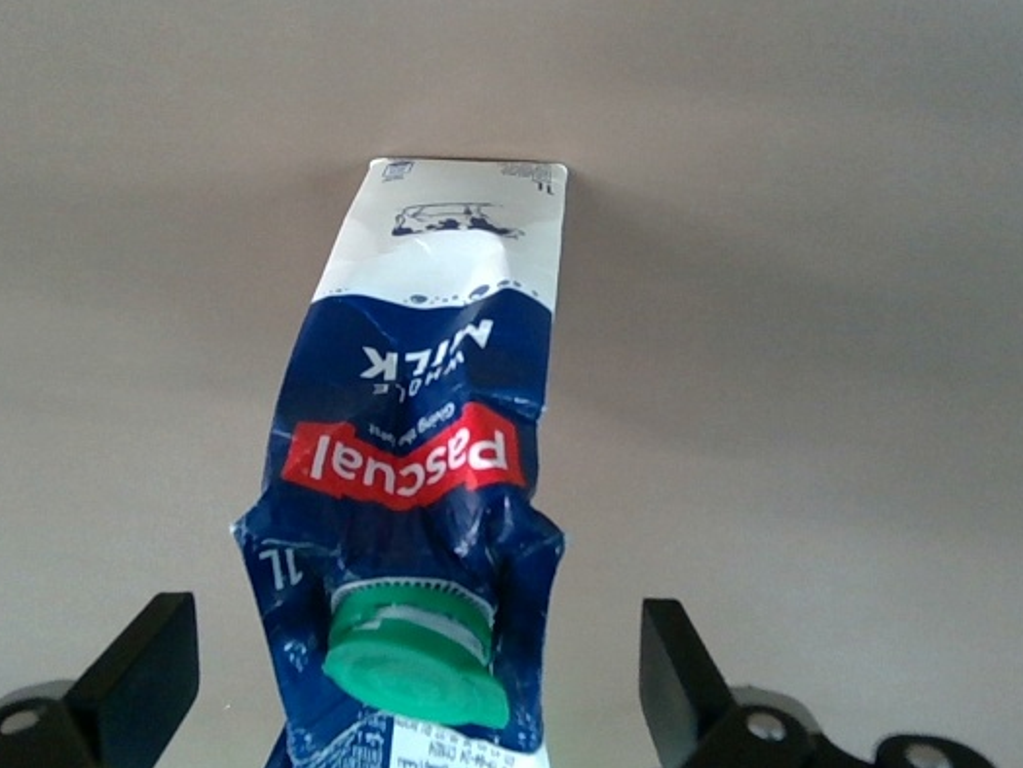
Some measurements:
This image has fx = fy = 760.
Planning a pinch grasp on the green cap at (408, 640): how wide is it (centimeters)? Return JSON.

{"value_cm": 2.8}

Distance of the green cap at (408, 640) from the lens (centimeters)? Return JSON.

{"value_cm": 12.6}

